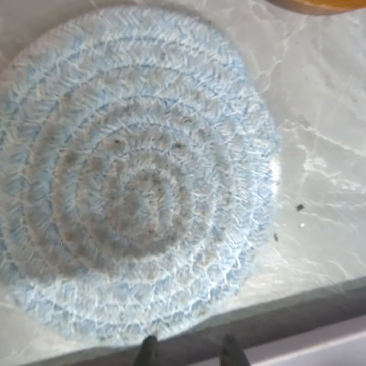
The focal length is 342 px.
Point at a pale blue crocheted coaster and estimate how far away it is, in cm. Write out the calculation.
Pixel: (122, 173)
Opposite edges: (47, 32), (196, 321)
Size in pixels = √((196 − 47)² + (321 − 32)²) = 325 px
Physical size ≈ 10.7 cm
Distance from the camera = focal length × physical size ÷ size in pixels = 342 × 10.7 ÷ 325 = 11.3 cm
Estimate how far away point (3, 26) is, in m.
0.099
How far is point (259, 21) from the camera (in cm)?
11.9
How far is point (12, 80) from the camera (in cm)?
9.8
